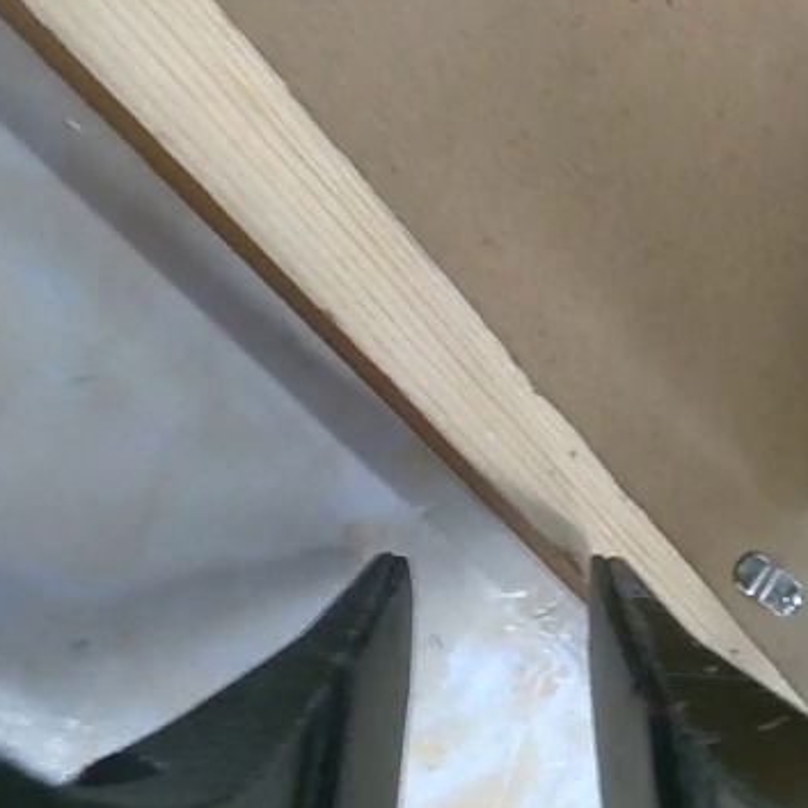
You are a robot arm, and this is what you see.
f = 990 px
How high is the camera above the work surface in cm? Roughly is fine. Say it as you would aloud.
thirteen centimetres

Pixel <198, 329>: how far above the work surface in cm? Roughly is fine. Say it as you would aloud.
zero centimetres

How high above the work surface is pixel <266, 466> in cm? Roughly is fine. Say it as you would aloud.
zero centimetres

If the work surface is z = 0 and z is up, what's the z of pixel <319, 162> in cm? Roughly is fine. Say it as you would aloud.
two centimetres

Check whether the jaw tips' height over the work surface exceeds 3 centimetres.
no

